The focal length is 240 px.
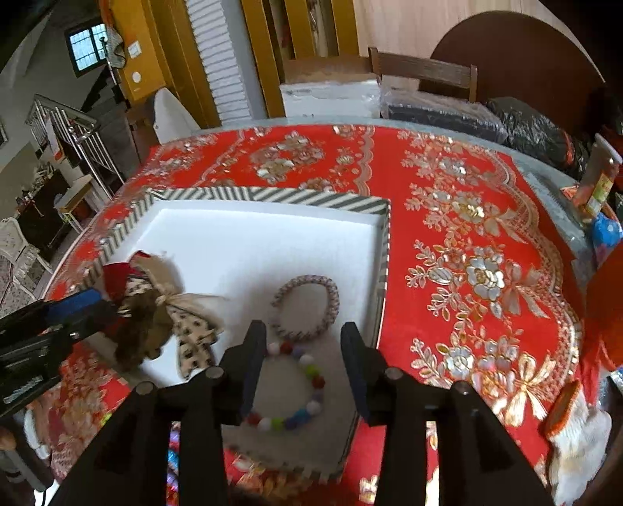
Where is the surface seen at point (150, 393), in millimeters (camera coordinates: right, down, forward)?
(-51, 43, 61)

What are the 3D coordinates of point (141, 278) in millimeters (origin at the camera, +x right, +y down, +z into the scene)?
(-167, 13, 209)

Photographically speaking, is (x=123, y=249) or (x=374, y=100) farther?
(x=374, y=100)

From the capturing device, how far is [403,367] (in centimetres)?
15.4

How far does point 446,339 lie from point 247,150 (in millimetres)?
428

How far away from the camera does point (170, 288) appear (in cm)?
19.6

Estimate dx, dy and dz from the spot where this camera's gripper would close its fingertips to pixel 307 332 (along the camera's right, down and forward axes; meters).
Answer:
(0.004, 0.014, 0.048)

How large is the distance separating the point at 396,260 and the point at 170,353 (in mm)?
225

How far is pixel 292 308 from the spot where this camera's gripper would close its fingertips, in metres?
0.065

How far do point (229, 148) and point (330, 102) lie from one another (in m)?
0.289

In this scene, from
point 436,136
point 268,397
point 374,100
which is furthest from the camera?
point 374,100

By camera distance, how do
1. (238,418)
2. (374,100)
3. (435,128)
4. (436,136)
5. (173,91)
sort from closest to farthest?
(238,418), (436,136), (435,128), (374,100), (173,91)

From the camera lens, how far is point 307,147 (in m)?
0.371

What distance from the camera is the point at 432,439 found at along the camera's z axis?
0.379ft

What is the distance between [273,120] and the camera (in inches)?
19.86

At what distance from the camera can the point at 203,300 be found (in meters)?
0.194

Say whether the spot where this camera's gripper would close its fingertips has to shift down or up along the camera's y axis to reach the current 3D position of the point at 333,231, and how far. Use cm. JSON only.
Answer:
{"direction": "up", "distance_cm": 7.3}

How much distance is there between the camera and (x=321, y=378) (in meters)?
0.151

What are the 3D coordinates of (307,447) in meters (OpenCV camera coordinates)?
(0.005, 0.121, 0.127)

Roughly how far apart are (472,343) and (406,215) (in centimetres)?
15.4

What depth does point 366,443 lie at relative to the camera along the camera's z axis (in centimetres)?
12.5

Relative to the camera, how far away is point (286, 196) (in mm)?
244

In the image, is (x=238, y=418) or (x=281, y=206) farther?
(x=281, y=206)

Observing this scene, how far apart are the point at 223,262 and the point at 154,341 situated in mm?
105

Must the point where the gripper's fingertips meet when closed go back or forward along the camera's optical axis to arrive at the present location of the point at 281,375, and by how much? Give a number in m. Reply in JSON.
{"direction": "forward", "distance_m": 0.031}

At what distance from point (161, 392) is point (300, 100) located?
65.4 centimetres

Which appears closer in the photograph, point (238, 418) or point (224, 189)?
point (238, 418)
